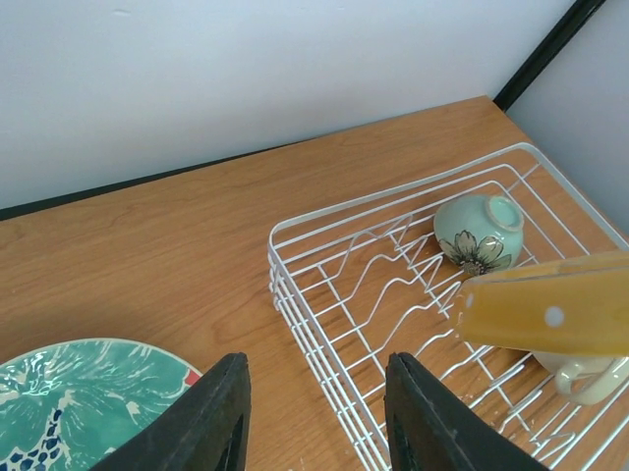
Depth of the spot at [217, 185] from the viewer?
The spot at [217, 185] sits about 46.8 cm away.

Depth of the spot at [200, 180] from the viewer?
The spot at [200, 180] sits about 46.4 cm away.

Depth of the spot at [302, 116] from the viewer?
The spot at [302, 116] sits about 52.3 cm away.

Depth of the spot at [369, 256] from the viewer?
The spot at [369, 256] sits about 47.4 cm away.

Depth of the spot at [96, 279] from the viewer?
The spot at [96, 279] sits about 37.0 cm away.

Depth of the spot at [609, 366] from the viewer?
The spot at [609, 366] sits about 36.5 cm away.

what depth is the spot at [186, 372] at
It's roughly 29.5 cm from the lens.

